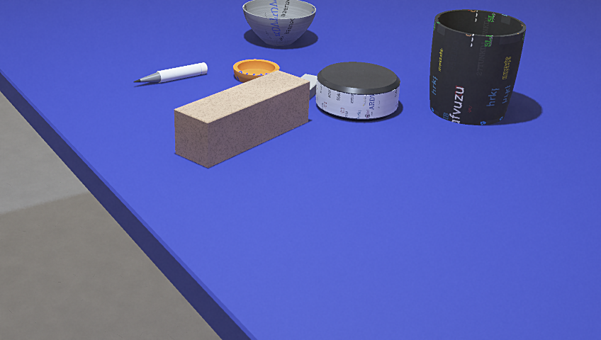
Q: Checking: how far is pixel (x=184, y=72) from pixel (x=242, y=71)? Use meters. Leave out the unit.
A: 0.067
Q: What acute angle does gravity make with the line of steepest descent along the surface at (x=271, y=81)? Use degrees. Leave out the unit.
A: 90
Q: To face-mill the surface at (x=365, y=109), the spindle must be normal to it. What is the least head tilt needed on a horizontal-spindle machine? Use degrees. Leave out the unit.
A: 0
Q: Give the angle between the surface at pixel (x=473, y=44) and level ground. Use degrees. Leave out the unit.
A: 90
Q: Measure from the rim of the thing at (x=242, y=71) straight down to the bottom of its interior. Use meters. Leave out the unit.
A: 0.009
